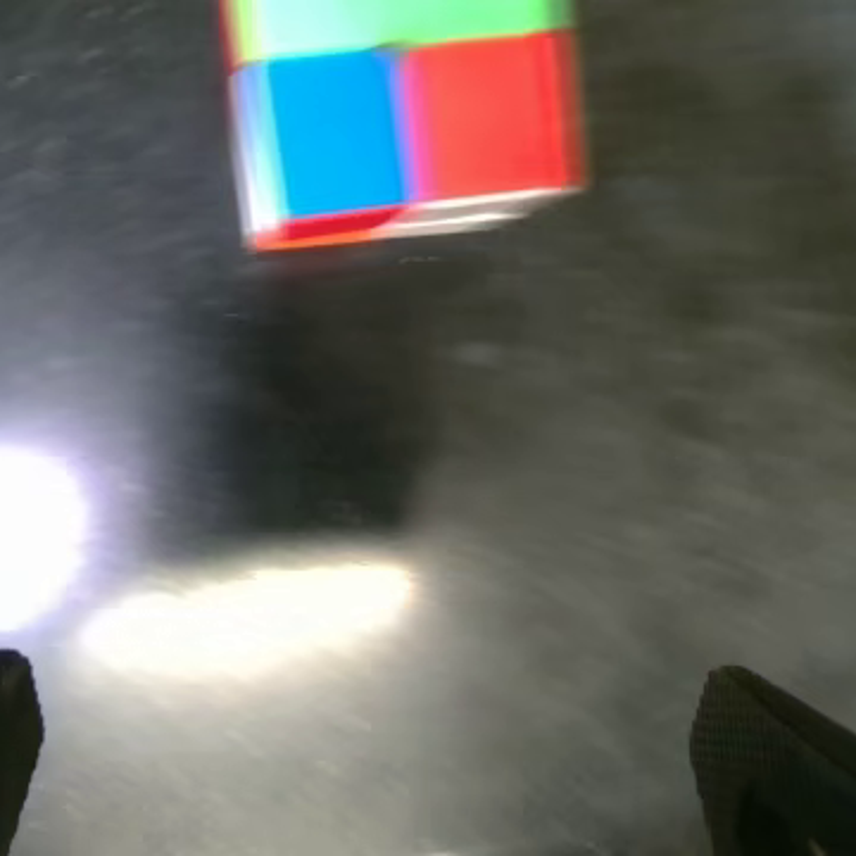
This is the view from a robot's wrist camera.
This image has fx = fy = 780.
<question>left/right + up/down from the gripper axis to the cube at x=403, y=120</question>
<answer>Right: 0.4 centimeters / up: 6.0 centimeters</answer>
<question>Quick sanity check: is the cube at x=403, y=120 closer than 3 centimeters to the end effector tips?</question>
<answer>Nope</answer>
